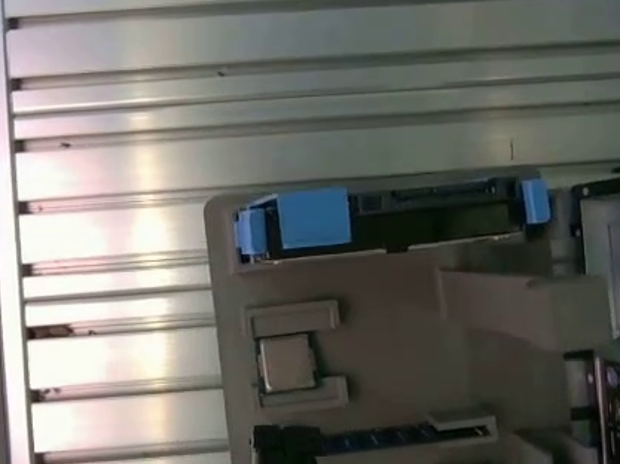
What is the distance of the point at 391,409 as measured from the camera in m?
0.375

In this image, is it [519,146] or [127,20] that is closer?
[127,20]

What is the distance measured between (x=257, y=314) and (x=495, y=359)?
155 mm

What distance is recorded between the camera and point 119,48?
1.206 feet

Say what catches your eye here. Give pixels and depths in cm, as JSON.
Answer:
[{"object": "disk", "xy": [382, 219], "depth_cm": 22.7}, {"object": "holder", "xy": [397, 323], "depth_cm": 37.8}, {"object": "small square chip", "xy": [286, 363], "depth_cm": 35.8}]

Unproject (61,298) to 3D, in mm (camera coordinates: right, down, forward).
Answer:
(-157, 42, 359)

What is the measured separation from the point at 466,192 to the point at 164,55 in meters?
0.229

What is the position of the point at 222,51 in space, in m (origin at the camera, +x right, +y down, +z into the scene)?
(-0.057, -0.117, 0.376)

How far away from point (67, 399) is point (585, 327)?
0.962 ft

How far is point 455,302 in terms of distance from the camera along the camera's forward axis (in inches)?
14.30

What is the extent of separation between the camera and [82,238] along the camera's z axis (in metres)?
0.361

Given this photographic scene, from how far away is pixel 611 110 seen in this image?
0.410m

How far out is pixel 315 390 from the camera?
361 millimetres

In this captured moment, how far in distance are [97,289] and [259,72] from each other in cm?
17.4

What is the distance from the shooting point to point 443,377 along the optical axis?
38.1cm

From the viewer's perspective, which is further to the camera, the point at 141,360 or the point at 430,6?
the point at 430,6

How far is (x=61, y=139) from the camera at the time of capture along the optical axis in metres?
0.365
